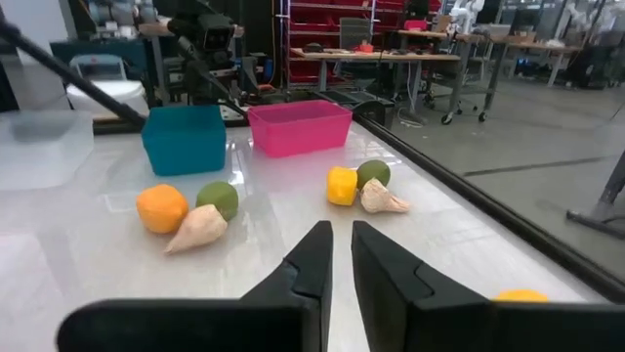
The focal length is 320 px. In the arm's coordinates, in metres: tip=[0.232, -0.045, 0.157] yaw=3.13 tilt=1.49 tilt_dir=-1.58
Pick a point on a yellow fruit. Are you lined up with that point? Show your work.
Yellow fruit: at (161, 201)
Going straight down, the gripper lands: below the image
Offset right in the image ≈ -0.182 m
Offset up in the image ≈ 0.214 m
Image right, in the arm's axes = (cos(yaw), sin(yaw)) = (cos(3.13), sin(3.13)) = (-1.000, 0.012)
Image up, in the arm's axes = (-sin(yaw), cos(yaw)) = (-0.012, -1.000)
Move = offset right × image right + offset up × image up = -0.182 × (-1.000, 0.012) + 0.214 × (-0.012, -1.000) = (0.179, -0.216) m
New position = tip + move = (0.232, -0.045) + (0.179, -0.216) = (0.411, -0.261) m
Length of the move = √(0.179² + (-0.216)²) = 0.281 m
Lined up (within 0.02 m)? 0.281 ≥ 0.02, so no
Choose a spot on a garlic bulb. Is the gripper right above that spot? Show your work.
Garlic bulb: at (378, 200)
Going straight down, the gripper lands: below the image
Offset right in the image ≈ 0.069 m
Offset up in the image ≈ 0.267 m
Image right, in the arm's axes = (cos(yaw), sin(yaw)) = (cos(3.13), sin(3.13)) = (-1.000, 0.012)
Image up, in the arm's axes = (-sin(yaw), cos(yaw)) = (-0.012, -1.000)
Move = offset right × image right + offset up × image up = 0.069 × (-1.000, 0.012) + 0.267 × (-0.012, -1.000) = (-0.072, -0.266) m
New position = tip + move = (0.232, -0.045) + (-0.072, -0.266) = (0.160, -0.311) m
Length of the move = √((-0.072)² + (-0.266)²) = 0.276 m
Lined up (within 0.02 m)? 0.276 ≥ 0.02, so no
